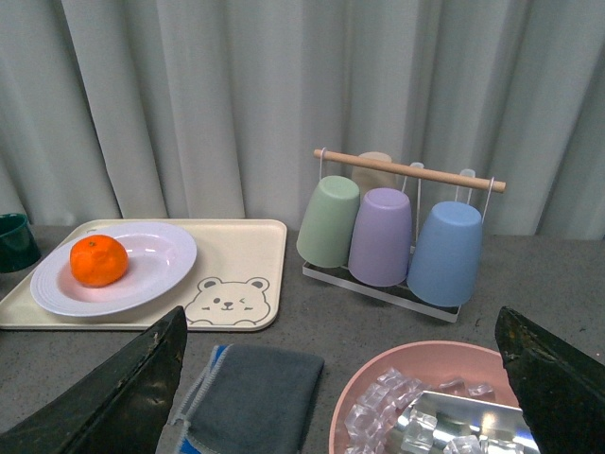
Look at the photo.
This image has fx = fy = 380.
The distance of point (41, 217) from the rack located at (408, 169) is about 0.693m.
The nearer to the camera, of point (343, 429) and the rack located at (408, 169), is point (343, 429).
Of point (41, 217) and point (311, 100), the one with the larger depth is point (41, 217).
Point (86, 18) lies at a distance from point (543, 107) of about 0.668m.
Measured from the camera, the closer of point (86, 18) and point (532, 343) is point (532, 343).
Point (543, 107) is at a depth of 0.571m.
The camera depth at point (319, 343) is 0.457m.
